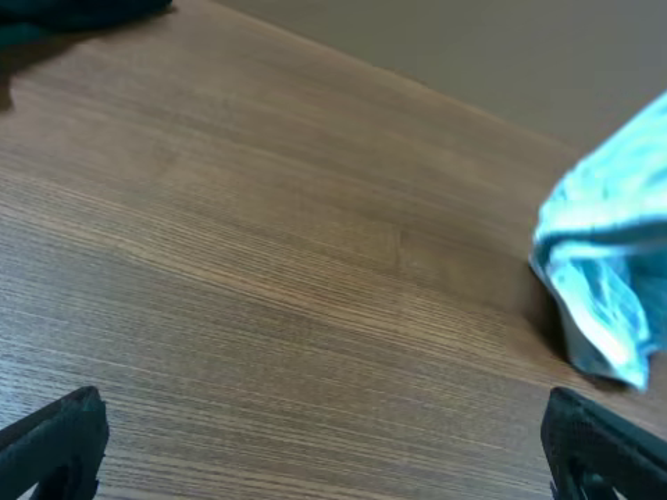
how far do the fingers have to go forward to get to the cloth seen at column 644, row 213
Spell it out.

Fifteen centimetres.

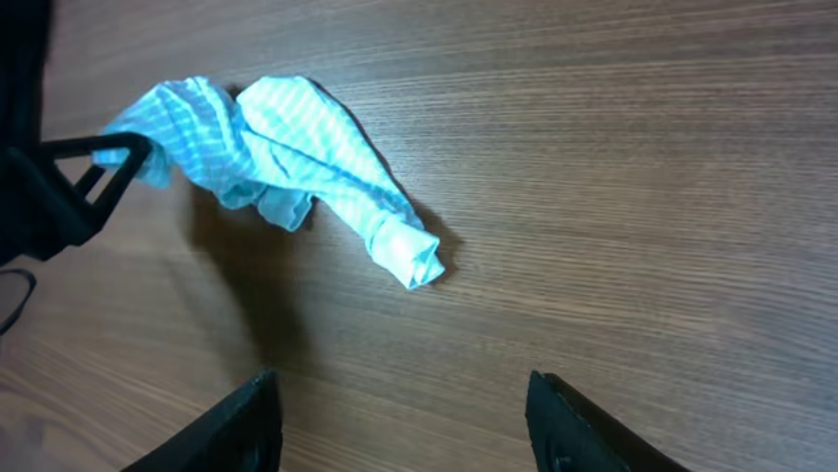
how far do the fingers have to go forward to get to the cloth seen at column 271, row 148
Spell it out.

Twenty-four centimetres.

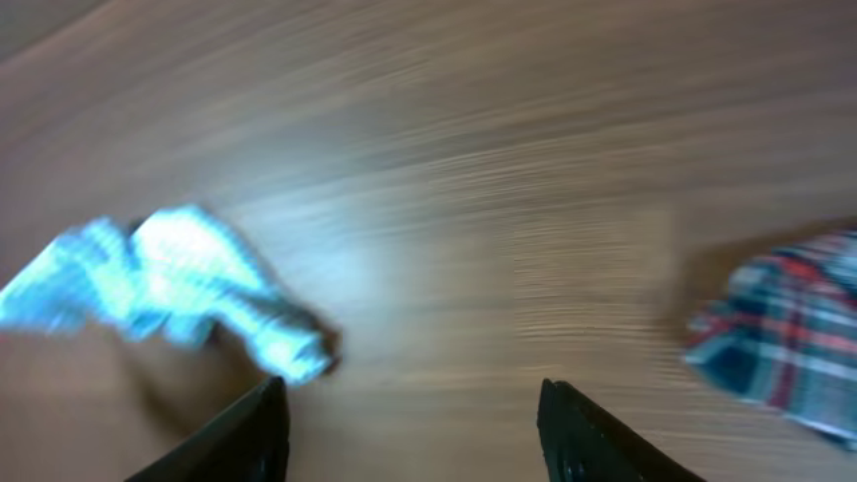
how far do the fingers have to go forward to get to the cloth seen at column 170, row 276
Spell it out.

Twenty-four centimetres.

